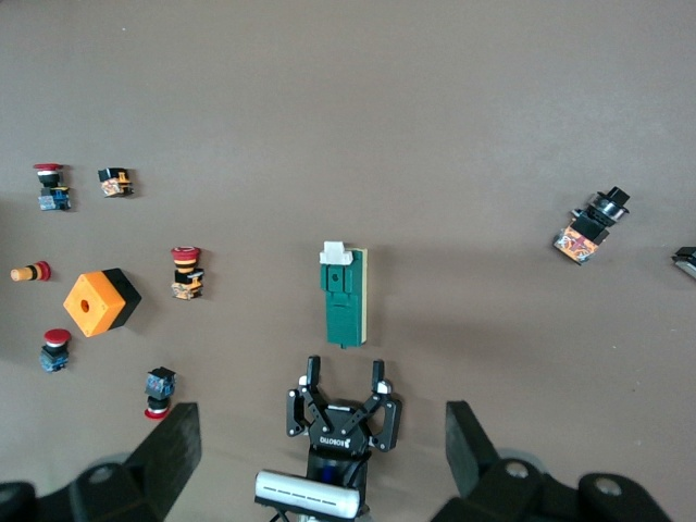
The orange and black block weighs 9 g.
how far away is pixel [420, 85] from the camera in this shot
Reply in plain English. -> Maybe 47.1 centimeters.
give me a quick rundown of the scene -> A plain grey surface has small, colourful parts scattered on it, mostly on the left, with a couple more at the right. There's a larger block among the left group and another part near the centre. A black claw-like mechanism sits at the bottom centre, with dark gripper parts in both lower corners.
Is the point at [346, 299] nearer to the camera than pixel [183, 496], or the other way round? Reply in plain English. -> The point at [346, 299] is nearer the lens.
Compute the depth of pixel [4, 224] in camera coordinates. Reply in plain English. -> The depth is 80.9 centimeters.
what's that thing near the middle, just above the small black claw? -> It's a green block-shaped part with a white piece on its top end.
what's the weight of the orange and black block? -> It weighs 9 g.
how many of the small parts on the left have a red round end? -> Five
